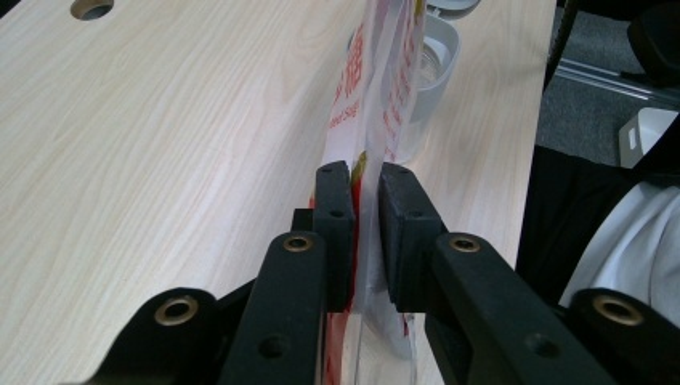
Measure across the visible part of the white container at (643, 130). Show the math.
True span ≈ 17.2 cm
Edge pixels: (621, 154), (662, 110)
Span in the image = √((662 - 621)² + (154 - 110)²) = 60 px
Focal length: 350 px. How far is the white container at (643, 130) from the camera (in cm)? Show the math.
Depth = focal length × true span / span in the image = 350 × 17.2 / 60 = 100.3 cm
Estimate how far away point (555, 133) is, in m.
1.086
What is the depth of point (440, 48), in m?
0.261
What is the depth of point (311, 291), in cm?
6.1
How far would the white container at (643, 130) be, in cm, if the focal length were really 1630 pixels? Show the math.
Depth = focal length × true span / span in the image = 1630 × 17.2 / 60 = 467.3 cm
